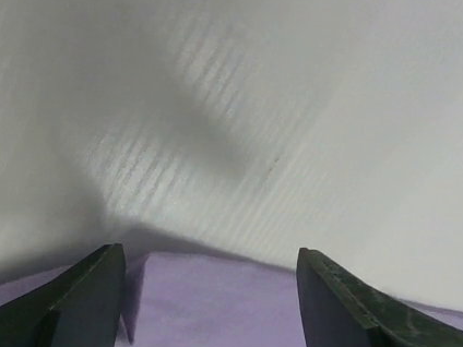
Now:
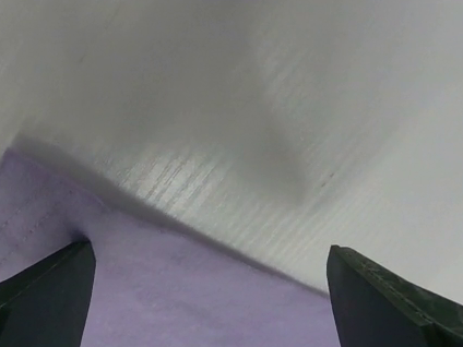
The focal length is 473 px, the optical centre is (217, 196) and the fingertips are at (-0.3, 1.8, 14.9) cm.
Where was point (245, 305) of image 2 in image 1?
[212, 291]
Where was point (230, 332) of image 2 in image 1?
[200, 318]
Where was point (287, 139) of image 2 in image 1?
[230, 130]
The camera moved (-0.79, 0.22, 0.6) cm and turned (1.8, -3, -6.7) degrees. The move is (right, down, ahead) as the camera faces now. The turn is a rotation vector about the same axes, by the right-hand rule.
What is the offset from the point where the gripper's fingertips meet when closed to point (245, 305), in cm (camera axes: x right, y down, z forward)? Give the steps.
Same point in image 1: (212, 291)
Lens distortion: small
Corrected for the turn = (212, 291) rotated by (-1.8, 3, 6.7) degrees = (225, 307)
Shift in x = 225 − 245 = -20 px
Pixels from centre = 225 − 217 = 8 px
Depth = (focal length × move right − pixels from centre × move ahead) / shift = (473 × (-0.79) − 8 × 0.6) / (-20) = (-373.67 − 4.8) / (-20) = -378.47 / (-20) = 18.9 cm
Right of the camera = (x − centre x) × depth / focal length = (245 − 217) × 18.9 / 473 = 1.1 cm
Down from the camera = (y − centre y) × depth / focal length = (305 − 196) × 18.9 / 473 = 4.4 cm
From the fingertips = (right, down, depth) − fingertips = (1.1, 4.4, 18.9) − (-0.3, 1.8, 14.9) = (1.4, 2.6, 4.0) cm
Between the fingers? no
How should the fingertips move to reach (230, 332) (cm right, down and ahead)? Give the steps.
Same point in image 1: (200, 318)
Lens distortion: small, but the shift is too small to rely on once the turn is undone
Depth ≈ 19.0 cm
Right of the camera = (x − centre x) × depth / focal length = (230 − 217) × 19.0 / 473 = 0.5 cm
Down from the camera = (y − centre y) × depth / focal length = (332 − 196) × 19.0 / 473 = 5.5 cm
From the fingertips = (right, down, depth) − fingertips = (0.5, 5.5, 19.0) − (-0.3, 1.8, 14.9) = (0.8, 3.7, 4.1) cm
Between the fingers? no
